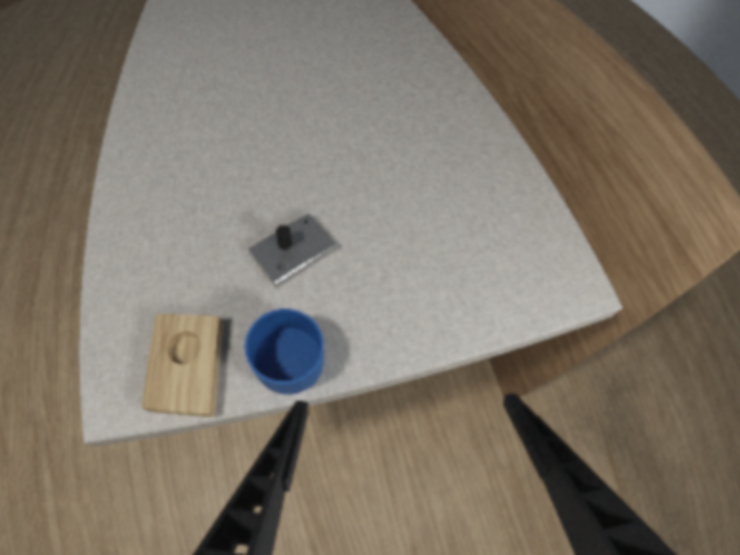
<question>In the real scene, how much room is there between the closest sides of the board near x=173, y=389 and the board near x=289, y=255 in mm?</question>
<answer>About 65 millimeters</answer>
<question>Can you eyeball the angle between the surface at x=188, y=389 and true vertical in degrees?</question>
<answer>About 90 degrees</answer>
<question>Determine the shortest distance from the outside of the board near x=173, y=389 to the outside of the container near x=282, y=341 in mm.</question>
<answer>About 34 millimeters</answer>
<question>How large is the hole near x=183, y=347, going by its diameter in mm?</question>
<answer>About 35 millimeters</answer>
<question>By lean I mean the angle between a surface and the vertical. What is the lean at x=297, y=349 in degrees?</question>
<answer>About 90 degrees</answer>
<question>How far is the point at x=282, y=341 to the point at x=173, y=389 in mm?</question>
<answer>About 116 millimeters</answer>
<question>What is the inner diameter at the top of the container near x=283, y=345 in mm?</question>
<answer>About 65 millimeters</answer>
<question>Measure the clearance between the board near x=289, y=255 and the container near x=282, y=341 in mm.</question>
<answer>About 44 millimeters</answer>
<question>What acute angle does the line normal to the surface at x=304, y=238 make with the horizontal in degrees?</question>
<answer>About 90 degrees</answer>
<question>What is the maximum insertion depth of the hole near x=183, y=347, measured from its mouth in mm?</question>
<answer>About 12 millimeters</answer>
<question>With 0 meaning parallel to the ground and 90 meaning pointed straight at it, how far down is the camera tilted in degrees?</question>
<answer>About 60 degrees</answer>
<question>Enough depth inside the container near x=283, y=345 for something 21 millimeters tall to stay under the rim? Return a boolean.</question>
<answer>True</answer>
